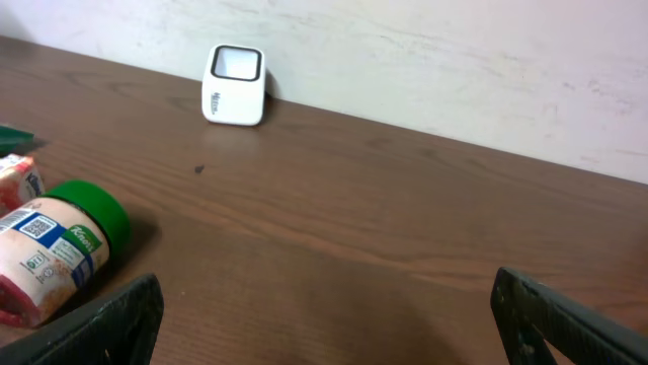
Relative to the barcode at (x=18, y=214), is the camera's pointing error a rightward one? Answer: yes
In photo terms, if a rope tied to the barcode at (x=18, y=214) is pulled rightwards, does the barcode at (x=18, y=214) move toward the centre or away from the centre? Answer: toward the centre
